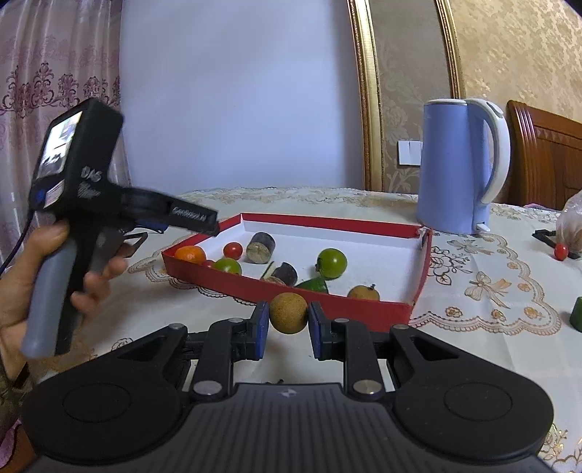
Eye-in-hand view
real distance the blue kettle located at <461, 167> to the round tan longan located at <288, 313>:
0.410 meters.
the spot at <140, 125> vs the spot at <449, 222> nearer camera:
The spot at <449, 222>.
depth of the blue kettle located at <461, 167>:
0.373 meters.
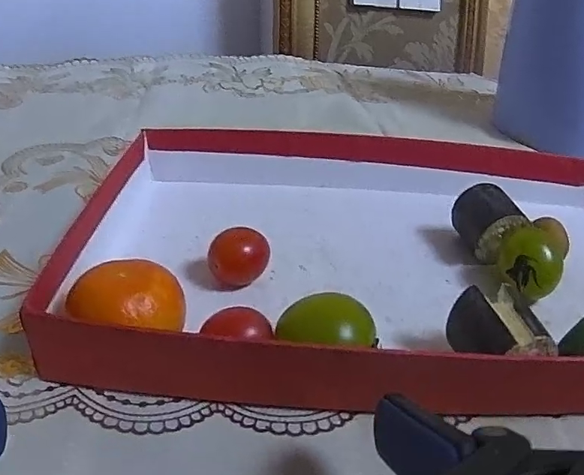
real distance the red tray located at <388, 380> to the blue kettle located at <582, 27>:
0.389 meters.
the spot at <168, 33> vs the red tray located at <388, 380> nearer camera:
The red tray located at <388, 380>.
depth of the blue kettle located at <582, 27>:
0.409 meters.
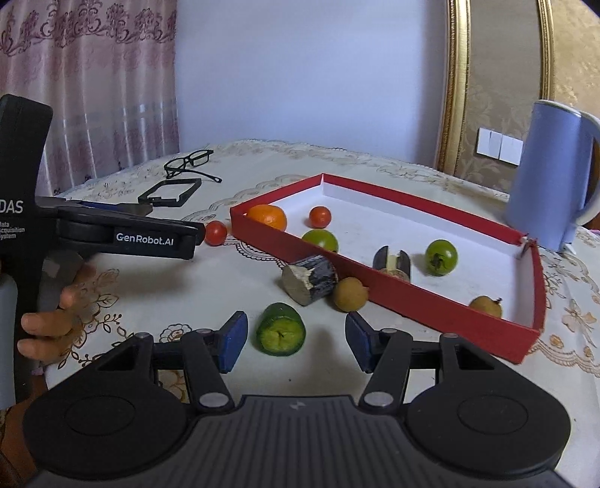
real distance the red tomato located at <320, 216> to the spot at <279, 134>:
0.921 meters.
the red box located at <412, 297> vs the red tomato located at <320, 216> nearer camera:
The red box.
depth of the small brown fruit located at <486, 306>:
0.178 meters.
